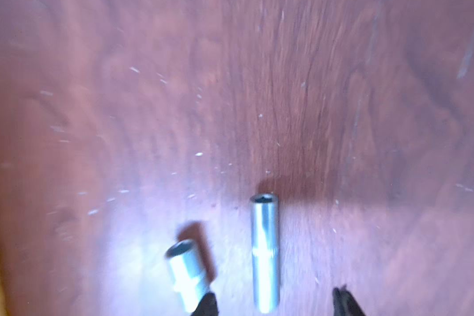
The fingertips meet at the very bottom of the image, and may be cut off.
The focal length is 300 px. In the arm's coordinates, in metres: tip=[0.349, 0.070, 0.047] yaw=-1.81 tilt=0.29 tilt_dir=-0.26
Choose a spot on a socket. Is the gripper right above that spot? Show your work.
Socket: pixel (265, 253)
Spot straight below the gripper: (282, 253)
Gap right in the picture ~ -0.008 m
Gap up in the picture ~ 0.001 m
Picture right, in the arm's axes = (cos(yaw), sin(yaw)) = (cos(-1.81), sin(-1.81)) = (-0.237, -0.972)
Picture up, in the arm's axes = (-sin(yaw), cos(yaw)) = (0.972, -0.237)
Move = gap right * picture right + gap up * picture up = -0.008 * (-0.237, -0.972) + 0.001 * (0.972, -0.237) = (0.003, 0.008) m
Target = tip + move = (0.349, 0.070) + (0.003, 0.008) = (0.352, 0.078) m
Length of the move = sqrt(0.003**2 + 0.008**2) = 0.009 m
Lined up (within 0.02 m)? 0.009 < 0.02, so yes
